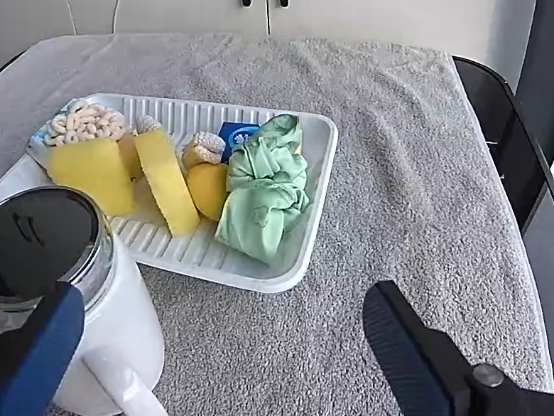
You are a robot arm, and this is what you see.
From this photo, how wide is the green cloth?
around 5.9cm

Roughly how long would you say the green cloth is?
around 10.9cm

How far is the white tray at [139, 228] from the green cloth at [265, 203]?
around 11.2cm

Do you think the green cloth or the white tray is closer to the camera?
the green cloth

